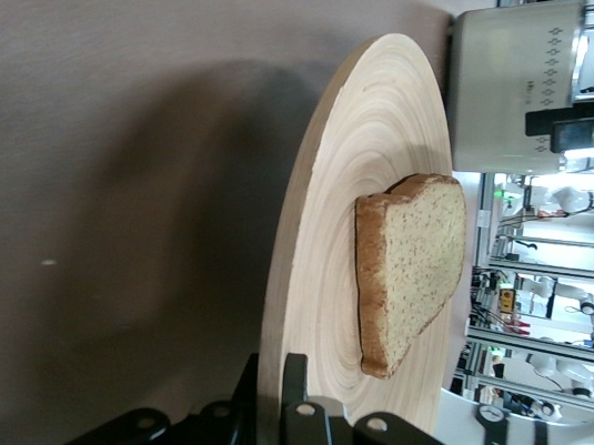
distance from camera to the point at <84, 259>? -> It's about 5.8 in away.
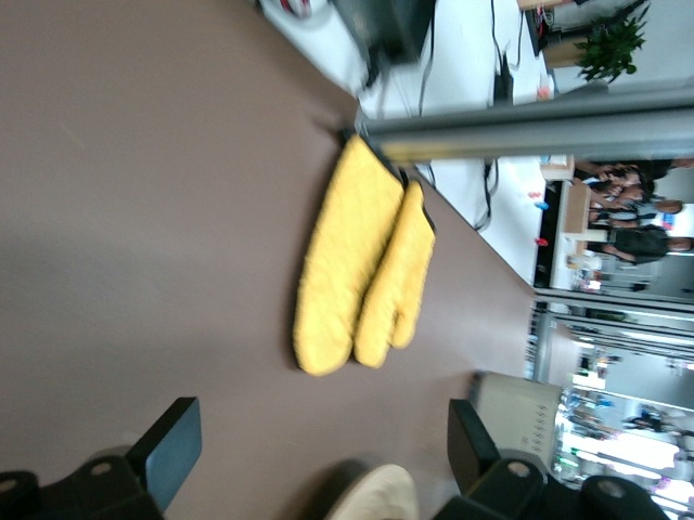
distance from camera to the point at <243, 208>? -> It's about 12.6 in away.
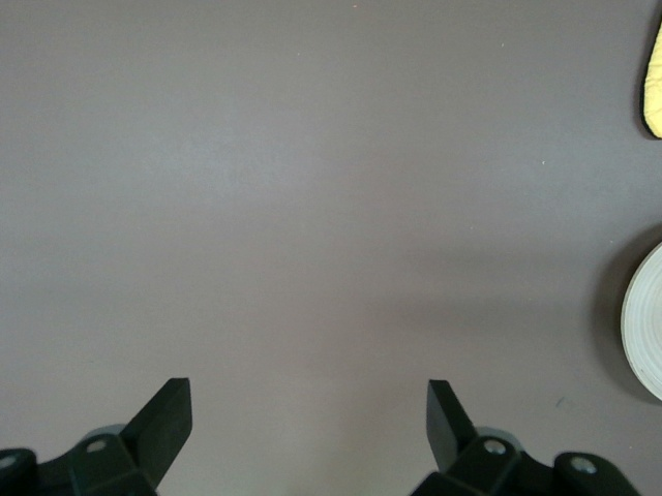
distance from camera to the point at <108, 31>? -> It's about 23.3 in away.
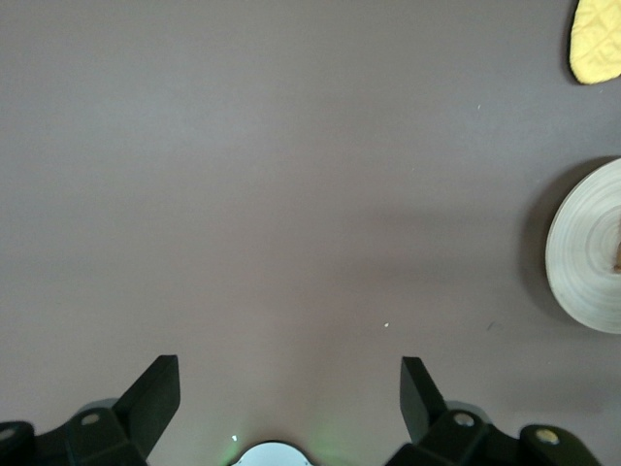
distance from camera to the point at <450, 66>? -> It's about 23.0 in away.
